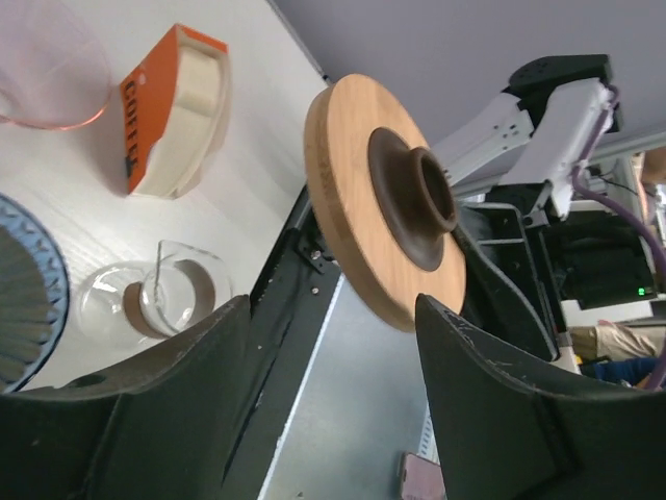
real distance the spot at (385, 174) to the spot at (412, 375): 69.5 centimetres.
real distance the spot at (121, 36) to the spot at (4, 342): 41.0 centimetres.
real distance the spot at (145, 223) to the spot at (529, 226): 37.7 centimetres.
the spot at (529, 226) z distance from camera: 27.5 centimetres.
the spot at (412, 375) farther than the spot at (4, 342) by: 62.1 centimetres.
